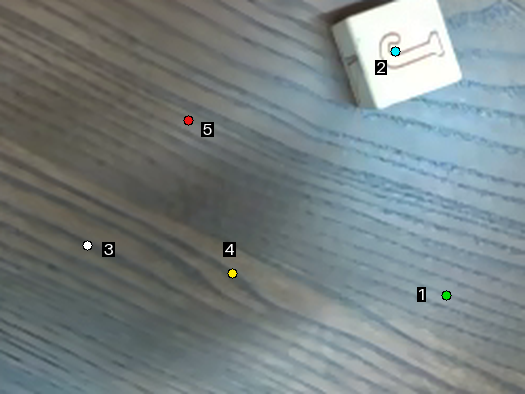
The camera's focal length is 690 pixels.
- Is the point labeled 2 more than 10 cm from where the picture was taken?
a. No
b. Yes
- b
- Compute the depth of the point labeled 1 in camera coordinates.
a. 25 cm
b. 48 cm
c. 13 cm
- a
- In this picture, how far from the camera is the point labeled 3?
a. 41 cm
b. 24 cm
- b
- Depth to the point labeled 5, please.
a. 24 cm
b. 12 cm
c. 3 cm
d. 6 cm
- a
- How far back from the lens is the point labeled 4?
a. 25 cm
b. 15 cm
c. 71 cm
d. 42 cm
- a
